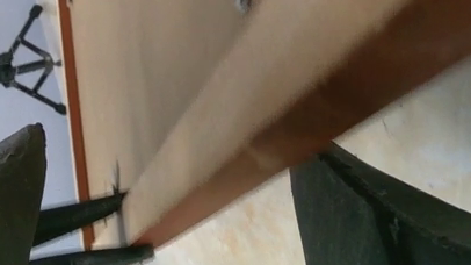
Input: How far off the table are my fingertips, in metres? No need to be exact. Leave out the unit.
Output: 0.07
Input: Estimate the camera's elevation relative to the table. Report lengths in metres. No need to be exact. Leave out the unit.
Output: 0.12
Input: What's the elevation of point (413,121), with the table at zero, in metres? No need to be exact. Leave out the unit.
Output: 0.00
